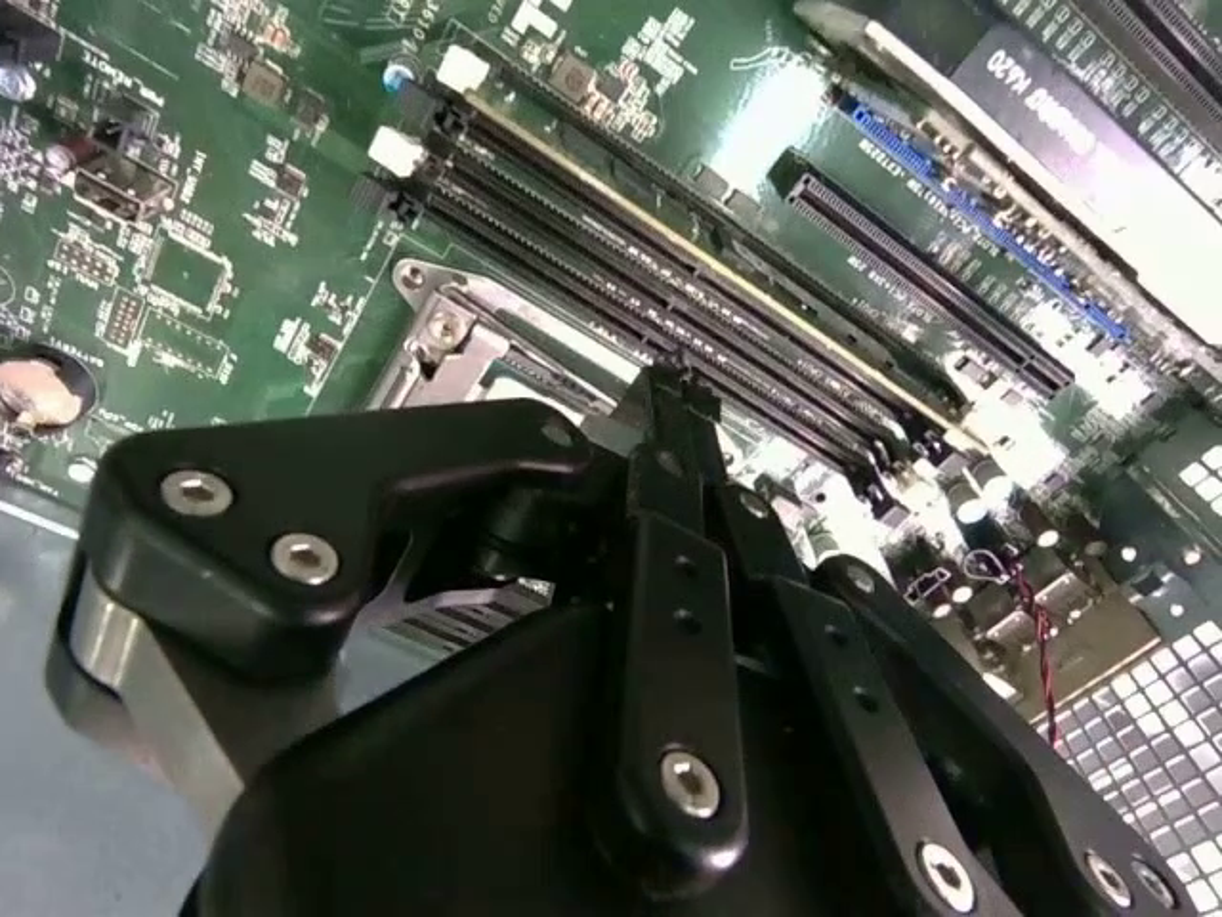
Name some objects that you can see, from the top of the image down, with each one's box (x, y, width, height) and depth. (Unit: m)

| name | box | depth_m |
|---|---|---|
| green motherboard | [0, 0, 1182, 506] | 0.180 |
| black RAM slot | [472, 36, 494, 375] | 0.161 |
| black RAM slot | [470, 118, 441, 321] | 0.173 |
| black RAM slot | [453, 151, 454, 304] | 0.178 |
| black RAM slot | [773, 157, 300, 240] | 0.158 |
| black RAM slot | [426, 185, 443, 287] | 0.168 |
| red wire | [1014, 569, 46, 176] | 0.225 |
| metal mesh panel | [1058, 623, 164, 294] | 0.194 |

